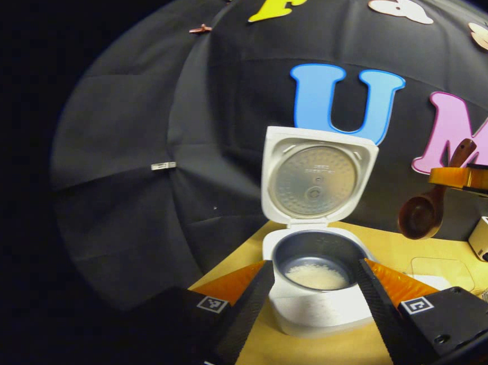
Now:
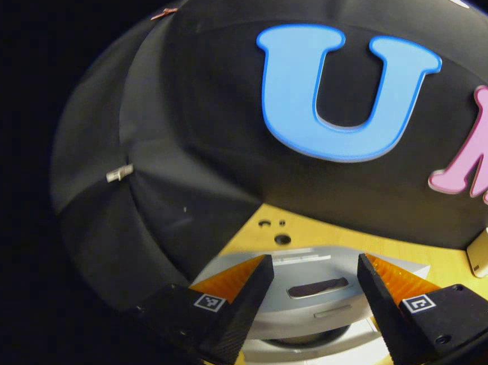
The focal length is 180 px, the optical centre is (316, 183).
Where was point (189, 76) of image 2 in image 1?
[235, 95]
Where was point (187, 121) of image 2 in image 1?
[229, 130]
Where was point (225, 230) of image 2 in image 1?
[247, 229]
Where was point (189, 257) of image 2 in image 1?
[210, 252]
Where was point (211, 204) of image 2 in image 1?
[238, 203]
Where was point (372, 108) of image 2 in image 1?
[364, 117]
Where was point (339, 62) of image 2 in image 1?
[342, 87]
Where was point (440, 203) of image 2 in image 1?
[428, 187]
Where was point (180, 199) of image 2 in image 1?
[211, 196]
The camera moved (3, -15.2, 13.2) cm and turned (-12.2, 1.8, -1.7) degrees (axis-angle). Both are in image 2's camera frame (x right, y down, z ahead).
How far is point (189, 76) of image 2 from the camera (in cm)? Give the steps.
In image 1: (235, 95)
Lens distortion: too large to triangulate
Depth ≈ 28.2 cm
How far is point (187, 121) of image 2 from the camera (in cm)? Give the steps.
In image 1: (229, 130)
Lens distortion: too large to triangulate
Depth ≈ 37.6 cm
